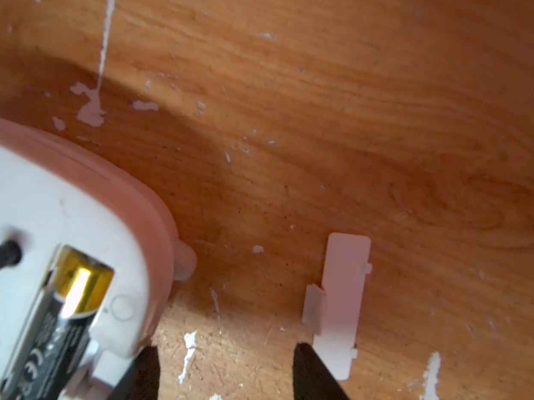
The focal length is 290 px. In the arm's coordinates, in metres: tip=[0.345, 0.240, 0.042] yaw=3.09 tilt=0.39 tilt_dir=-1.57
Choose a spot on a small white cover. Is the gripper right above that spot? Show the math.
Small white cover: pixel (341, 302)
Where the gripper would land: (230, 321)
Offset right in the picture ≈ 0.046 m
Offset up in the picture ≈ 0.008 m
Picture right, in the arm's axes = (cos(yaw), sin(yaw)) = (cos(3.09), sin(3.09)) = (-0.999, 0.052)
Picture up, in the arm's axes = (-sin(yaw), cos(yaw)) = (-0.052, -0.999)
Move = offset right × picture right + offset up × picture up = 0.046 × (-0.999, 0.052) + 0.008 × (-0.052, -0.999) = (-0.046, -0.006) m
Goal = tip + move = (0.345, 0.240) + (-0.046, -0.006) = (0.299, 0.234) m
Length of the move = √((-0.046)² + (-0.006)²) = 0.046 m
Lined up (within 0.02 m)? 0.046 ≥ 0.02, so no
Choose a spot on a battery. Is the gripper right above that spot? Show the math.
Battery: pixel (61, 329)
Where the gripper would land: (230, 321)
Offset right in the picture ≈ -0.048 m
Offset up in the picture ≈ 0.017 m (measured parallel to the ground, though from here the point appears below the landing spot)
Picture right, in the arm's axes = (cos(yaw), sin(yaw)) = (cos(3.09), sin(3.09)) = (-0.999, 0.052)
Picture up, in the arm's axes = (-sin(yaw), cos(yaw)) = (-0.052, -0.999)
Move = offset right × picture right + offset up × picture up = -0.048 × (-0.999, 0.052) + 0.017 × (-0.052, -0.999) = (0.047, -0.019) m
Goal = tip + move = (0.345, 0.240) + (0.047, -0.019) = (0.392, 0.221) m
Length of the move = √(0.047² + (-0.019)²) = 0.051 m
Lined up (within 0.02 m)? 0.051 ≥ 0.02, so no
